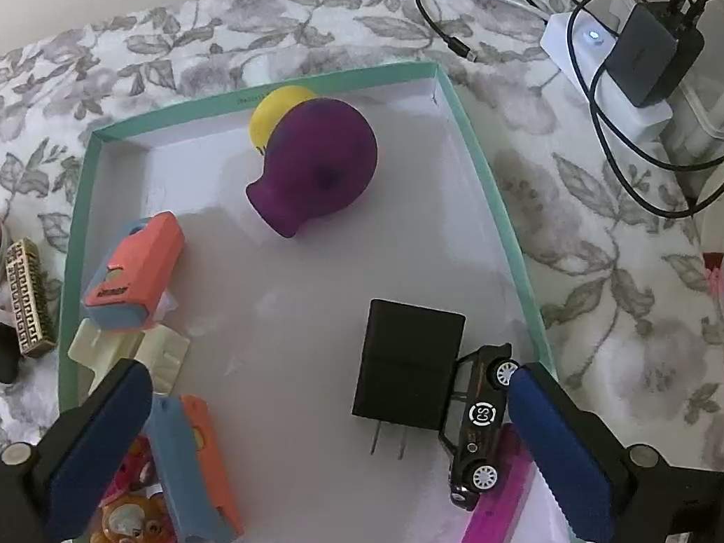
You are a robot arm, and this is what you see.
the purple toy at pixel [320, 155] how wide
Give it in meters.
About 0.068 meters, judging by the image.
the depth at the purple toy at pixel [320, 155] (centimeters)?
The depth is 19.4 centimeters.
